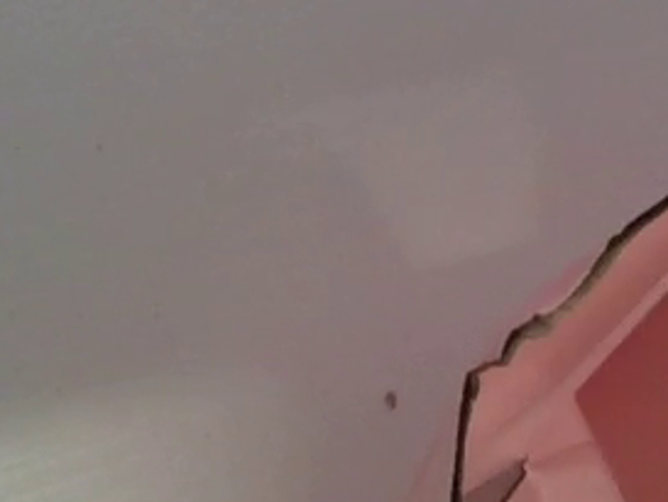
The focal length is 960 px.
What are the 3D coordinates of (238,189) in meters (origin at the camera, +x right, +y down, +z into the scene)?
(-0.016, -0.010, 0.162)

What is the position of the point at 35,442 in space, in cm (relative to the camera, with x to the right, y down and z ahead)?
(-4.5, 2.9, 15.0)

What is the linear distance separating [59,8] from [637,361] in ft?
0.345

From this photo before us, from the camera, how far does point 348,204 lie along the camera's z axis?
0.169m

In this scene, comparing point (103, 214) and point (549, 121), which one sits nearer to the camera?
point (103, 214)

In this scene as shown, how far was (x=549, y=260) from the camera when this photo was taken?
0.185 meters

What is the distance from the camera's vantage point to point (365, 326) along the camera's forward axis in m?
0.170

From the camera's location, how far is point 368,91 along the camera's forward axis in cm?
17.1

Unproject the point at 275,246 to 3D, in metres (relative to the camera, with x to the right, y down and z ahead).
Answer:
(-0.010, -0.001, 0.164)

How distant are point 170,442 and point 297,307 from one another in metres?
0.030

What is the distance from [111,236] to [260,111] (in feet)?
0.105

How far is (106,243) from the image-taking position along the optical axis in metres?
0.154

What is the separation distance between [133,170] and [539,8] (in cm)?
8.5

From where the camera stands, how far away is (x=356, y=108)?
0.558 feet

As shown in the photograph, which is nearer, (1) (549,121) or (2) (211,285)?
(2) (211,285)

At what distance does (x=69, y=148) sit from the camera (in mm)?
152

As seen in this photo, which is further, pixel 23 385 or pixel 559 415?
pixel 559 415

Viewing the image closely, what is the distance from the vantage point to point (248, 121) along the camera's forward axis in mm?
163

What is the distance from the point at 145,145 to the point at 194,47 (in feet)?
0.059

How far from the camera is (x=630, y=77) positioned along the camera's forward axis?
193 millimetres

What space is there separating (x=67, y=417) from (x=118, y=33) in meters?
0.060
